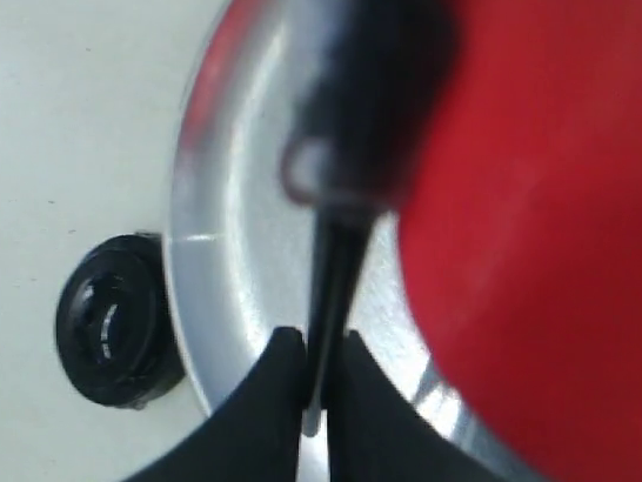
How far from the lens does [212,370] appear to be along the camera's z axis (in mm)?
191

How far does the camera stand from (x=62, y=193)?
259 mm

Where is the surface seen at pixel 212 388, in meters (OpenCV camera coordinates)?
(-0.035, 0.048, 0.190)

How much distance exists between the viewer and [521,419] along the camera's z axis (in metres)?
0.162

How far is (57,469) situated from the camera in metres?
0.233

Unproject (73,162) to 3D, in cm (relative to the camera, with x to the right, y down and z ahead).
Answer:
(-11.2, -3.5, 25.9)

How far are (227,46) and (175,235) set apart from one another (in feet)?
0.227

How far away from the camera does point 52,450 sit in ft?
0.774

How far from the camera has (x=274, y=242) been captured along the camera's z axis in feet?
0.652

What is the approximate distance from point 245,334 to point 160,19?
14.7cm

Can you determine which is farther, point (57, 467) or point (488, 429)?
point (57, 467)

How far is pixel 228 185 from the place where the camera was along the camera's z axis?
205 millimetres

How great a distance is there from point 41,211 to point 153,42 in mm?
92

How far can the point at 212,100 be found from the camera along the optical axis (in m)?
0.203

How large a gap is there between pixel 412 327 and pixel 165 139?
130 millimetres

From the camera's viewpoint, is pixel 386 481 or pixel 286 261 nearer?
pixel 386 481

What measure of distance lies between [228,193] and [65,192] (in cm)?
9.8

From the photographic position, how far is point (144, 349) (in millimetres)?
202

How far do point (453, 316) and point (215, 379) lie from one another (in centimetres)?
7.9

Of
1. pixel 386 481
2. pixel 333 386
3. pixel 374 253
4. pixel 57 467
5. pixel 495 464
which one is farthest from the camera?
pixel 57 467

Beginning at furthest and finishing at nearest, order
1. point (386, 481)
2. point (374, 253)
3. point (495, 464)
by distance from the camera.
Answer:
point (374, 253) > point (495, 464) > point (386, 481)

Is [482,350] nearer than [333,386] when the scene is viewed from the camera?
No

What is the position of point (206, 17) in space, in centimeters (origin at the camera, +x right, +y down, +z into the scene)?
(-4.8, -9.4, 23.9)
